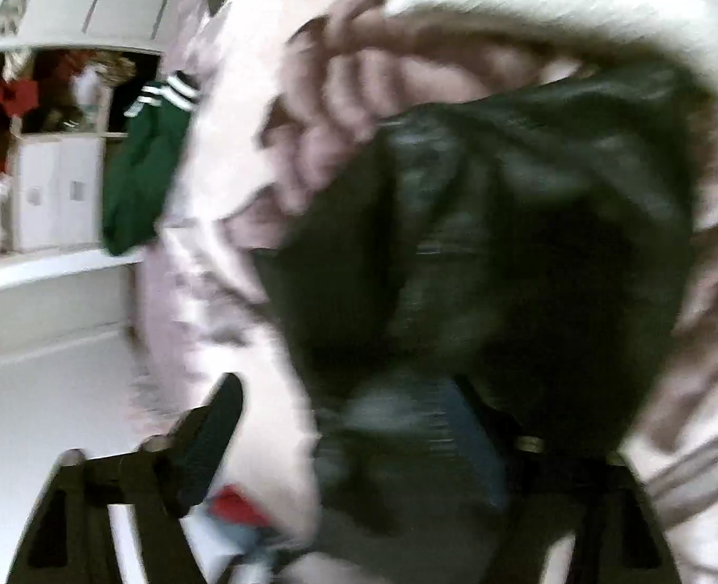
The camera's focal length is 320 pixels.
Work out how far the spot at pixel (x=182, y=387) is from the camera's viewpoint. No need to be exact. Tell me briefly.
It's roughly 46 cm from the lens.
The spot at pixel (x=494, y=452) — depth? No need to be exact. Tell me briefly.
7 cm, roughly.
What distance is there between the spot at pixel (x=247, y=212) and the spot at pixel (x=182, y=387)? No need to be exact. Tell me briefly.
36 cm
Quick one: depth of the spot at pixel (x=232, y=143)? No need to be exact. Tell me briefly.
26 cm, roughly.
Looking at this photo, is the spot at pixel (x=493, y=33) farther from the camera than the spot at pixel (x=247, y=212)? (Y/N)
N
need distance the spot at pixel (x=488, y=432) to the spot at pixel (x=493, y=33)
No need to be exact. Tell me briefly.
Looks like 20 cm.
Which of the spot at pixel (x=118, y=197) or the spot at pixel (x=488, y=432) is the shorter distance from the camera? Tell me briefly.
the spot at pixel (x=488, y=432)
